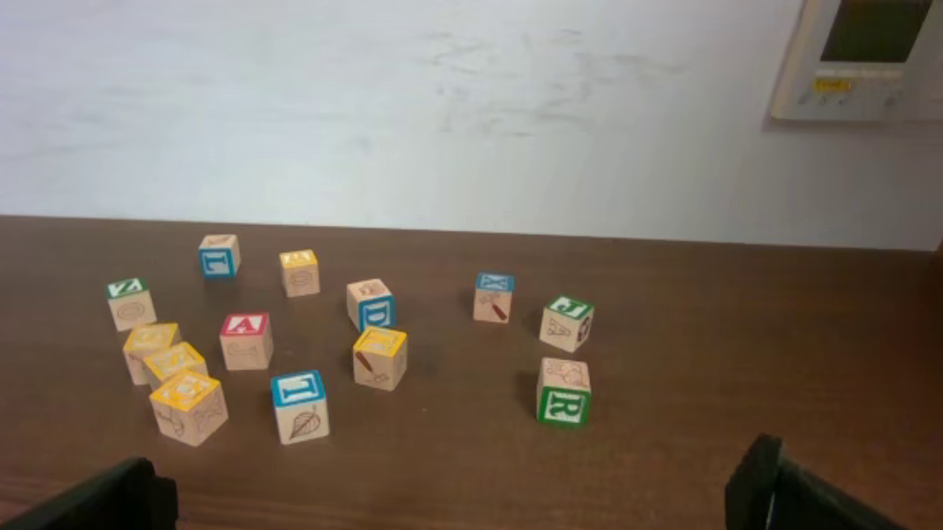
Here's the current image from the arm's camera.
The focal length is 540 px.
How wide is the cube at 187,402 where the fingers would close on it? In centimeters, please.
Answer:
Looks like 4.7 centimeters.
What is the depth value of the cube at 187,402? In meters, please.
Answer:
I'd estimate 0.318 meters.
